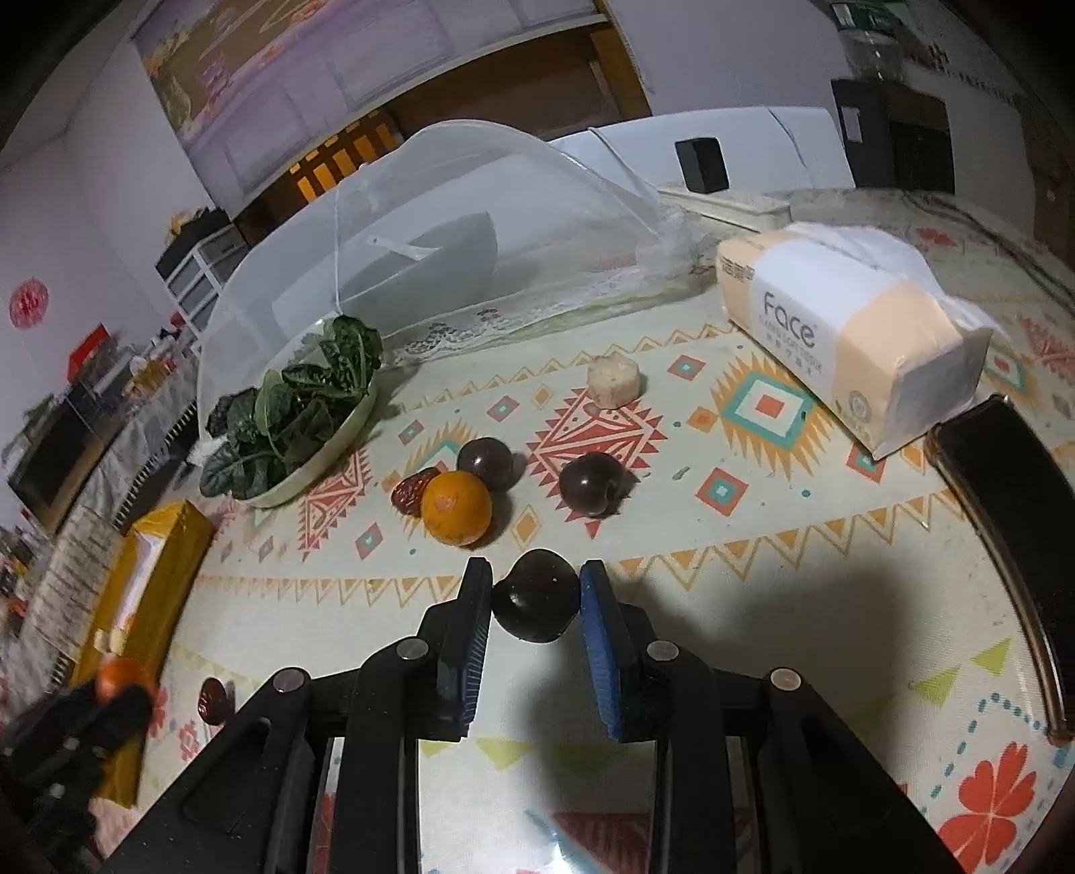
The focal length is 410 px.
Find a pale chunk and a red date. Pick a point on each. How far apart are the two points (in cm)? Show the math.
Pale chunk: pixel (612, 381), depth ≈ 20.9 cm
Red date: pixel (411, 491), depth ≈ 20.8 cm
Offset across the image ≈ 11.9 cm
Depth offset = 20.9 - 20.8 = 0.1 cm
Straight-line distance = √(offset across the image² + depth offset²) = √(11.9² + 0.1²) = 11.9 cm
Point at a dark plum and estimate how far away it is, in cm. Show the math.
Location: (535, 596)
Edge pixels: (508, 631), (570, 565)
Span in the image = √((570 - 508)² + (631 - 565)²) = 91 px
Physical span ≈ 2.7 cm
Depth = focal length × physical span / span in the image = 410 × 2.7 / 91 = 12.2 cm
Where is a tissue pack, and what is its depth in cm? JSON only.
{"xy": [846, 330], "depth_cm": 11.9}
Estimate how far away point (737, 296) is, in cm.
19.6
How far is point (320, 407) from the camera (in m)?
0.257
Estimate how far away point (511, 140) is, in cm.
26.3
